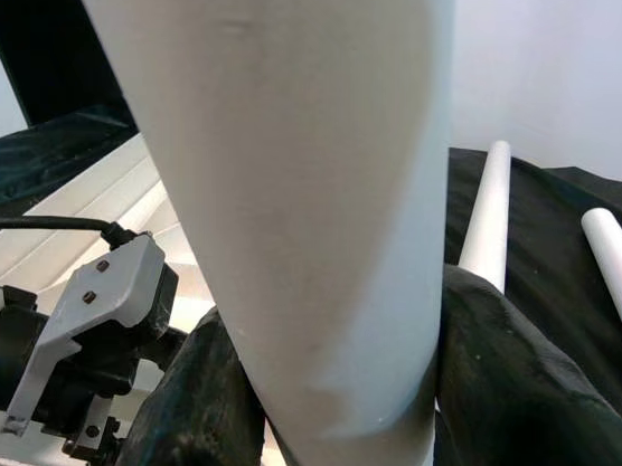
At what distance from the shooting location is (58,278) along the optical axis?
1.149ft

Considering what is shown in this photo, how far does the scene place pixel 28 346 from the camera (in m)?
0.181

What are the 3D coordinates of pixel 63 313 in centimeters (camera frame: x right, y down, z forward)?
(-9.6, 3.1, 17.2)

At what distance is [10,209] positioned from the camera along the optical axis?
45.7cm

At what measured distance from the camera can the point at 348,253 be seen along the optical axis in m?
0.053

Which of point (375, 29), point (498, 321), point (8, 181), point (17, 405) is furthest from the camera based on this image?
point (8, 181)

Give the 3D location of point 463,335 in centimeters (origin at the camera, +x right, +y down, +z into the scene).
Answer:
(2.2, 1.5, 6.7)

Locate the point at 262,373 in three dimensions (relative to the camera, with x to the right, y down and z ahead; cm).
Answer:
(-0.7, 2.0, 6.3)

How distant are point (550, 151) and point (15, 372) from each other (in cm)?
60.7

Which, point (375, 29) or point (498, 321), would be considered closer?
point (375, 29)

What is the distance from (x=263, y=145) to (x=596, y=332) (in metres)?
0.471

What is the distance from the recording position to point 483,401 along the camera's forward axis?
2.41 inches

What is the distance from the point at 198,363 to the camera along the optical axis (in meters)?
0.065

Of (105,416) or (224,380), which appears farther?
(105,416)

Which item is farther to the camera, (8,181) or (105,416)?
(8,181)

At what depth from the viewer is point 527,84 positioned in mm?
580

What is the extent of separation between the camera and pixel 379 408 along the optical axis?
0.217 ft

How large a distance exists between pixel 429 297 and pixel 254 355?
0.082 ft

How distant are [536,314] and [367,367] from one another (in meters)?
0.451

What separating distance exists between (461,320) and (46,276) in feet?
1.190

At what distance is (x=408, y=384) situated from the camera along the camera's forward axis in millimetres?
67

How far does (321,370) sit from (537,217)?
60.5 centimetres

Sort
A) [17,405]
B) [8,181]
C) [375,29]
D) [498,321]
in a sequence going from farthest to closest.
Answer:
[8,181] → [17,405] → [498,321] → [375,29]
